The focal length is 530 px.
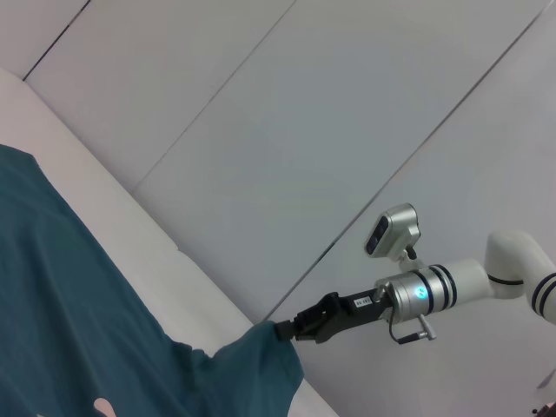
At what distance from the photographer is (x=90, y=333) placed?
48.0 cm

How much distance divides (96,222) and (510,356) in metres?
0.669

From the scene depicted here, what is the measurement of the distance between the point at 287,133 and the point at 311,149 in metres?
0.059

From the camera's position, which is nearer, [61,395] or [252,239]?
[61,395]

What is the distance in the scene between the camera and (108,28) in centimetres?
117.7

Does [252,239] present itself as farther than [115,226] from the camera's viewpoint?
Yes

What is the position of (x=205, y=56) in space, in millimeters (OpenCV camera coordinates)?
(-138, -322, 1099)

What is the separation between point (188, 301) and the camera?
78.3 cm

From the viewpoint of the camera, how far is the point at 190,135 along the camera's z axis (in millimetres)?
1081

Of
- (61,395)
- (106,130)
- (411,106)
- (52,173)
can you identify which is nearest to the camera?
(61,395)

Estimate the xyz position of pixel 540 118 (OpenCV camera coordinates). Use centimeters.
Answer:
(44.3, -15.5, 88.3)

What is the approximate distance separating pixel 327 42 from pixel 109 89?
48.3 cm

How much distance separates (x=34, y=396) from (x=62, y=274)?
188mm

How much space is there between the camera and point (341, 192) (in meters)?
0.967

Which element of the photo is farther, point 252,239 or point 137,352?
point 252,239

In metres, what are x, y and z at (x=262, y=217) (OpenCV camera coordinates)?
(-0.018, 0.010, 1.005)

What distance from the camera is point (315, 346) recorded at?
3.063 feet

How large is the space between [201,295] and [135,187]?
1.153 ft

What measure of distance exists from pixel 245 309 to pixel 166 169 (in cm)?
33.2

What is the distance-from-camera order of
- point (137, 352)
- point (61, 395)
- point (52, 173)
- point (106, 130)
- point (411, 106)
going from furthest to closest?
1. point (106, 130)
2. point (411, 106)
3. point (52, 173)
4. point (137, 352)
5. point (61, 395)

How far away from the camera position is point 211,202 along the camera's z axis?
1042 millimetres

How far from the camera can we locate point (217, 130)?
3.493ft

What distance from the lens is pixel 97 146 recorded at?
3.747 feet
